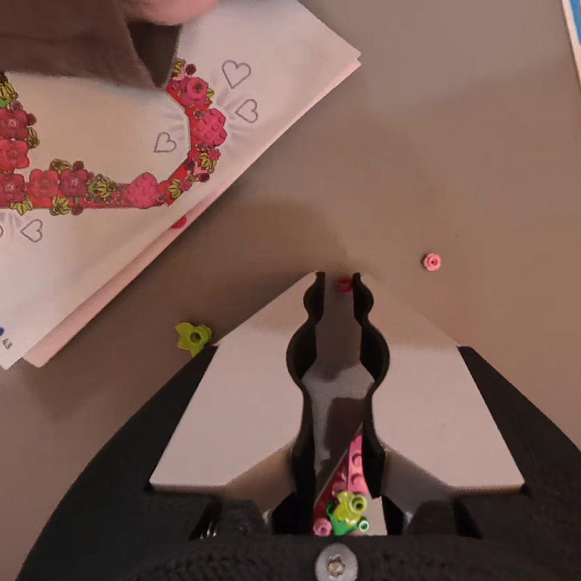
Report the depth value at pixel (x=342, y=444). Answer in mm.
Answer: The camera is 161 mm from pixel (x=342, y=444).
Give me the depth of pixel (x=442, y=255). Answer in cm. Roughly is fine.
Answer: Close to 16 cm.
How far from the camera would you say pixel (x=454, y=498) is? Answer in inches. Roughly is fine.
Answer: Its depth is about 2 in.
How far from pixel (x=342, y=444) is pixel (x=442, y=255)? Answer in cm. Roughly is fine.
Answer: Approximately 10 cm.
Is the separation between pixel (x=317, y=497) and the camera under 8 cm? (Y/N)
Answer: N.
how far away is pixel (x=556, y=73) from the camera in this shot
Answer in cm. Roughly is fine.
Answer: Roughly 16 cm.
